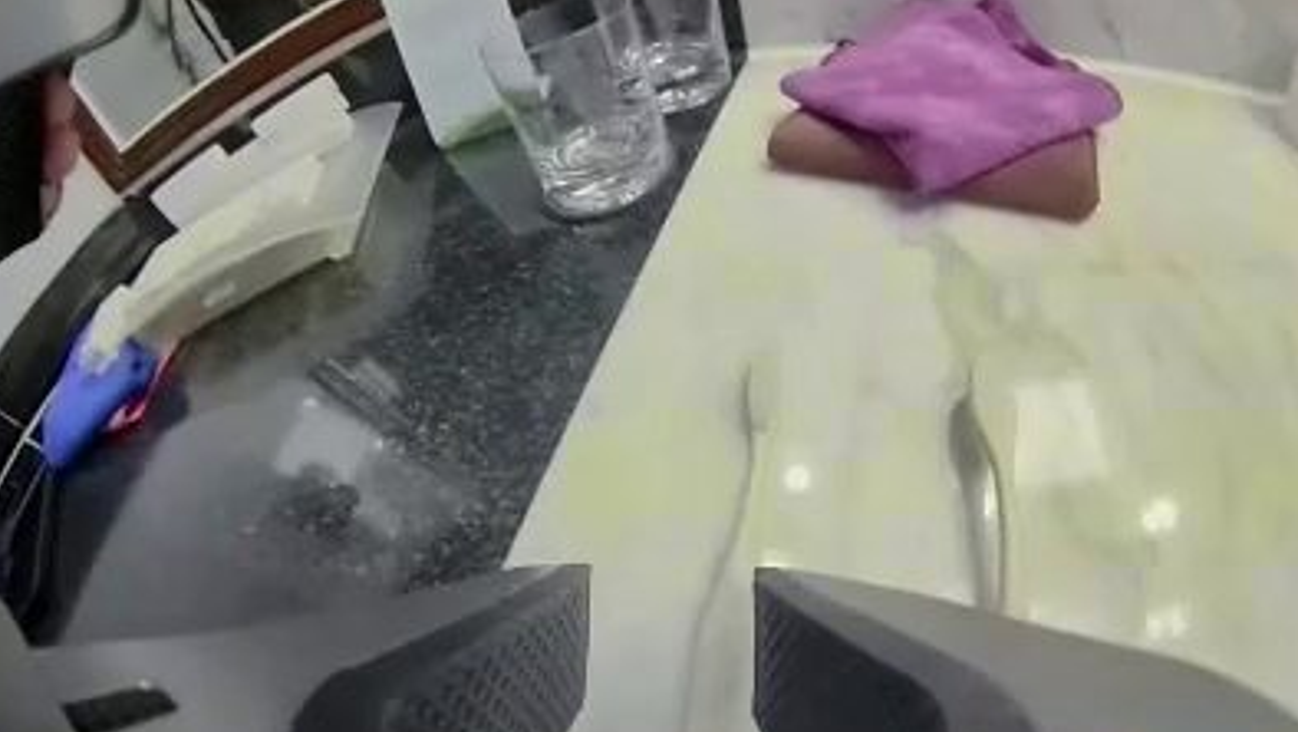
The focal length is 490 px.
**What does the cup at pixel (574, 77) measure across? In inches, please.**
The cup at pixel (574, 77): about 2.8 in.

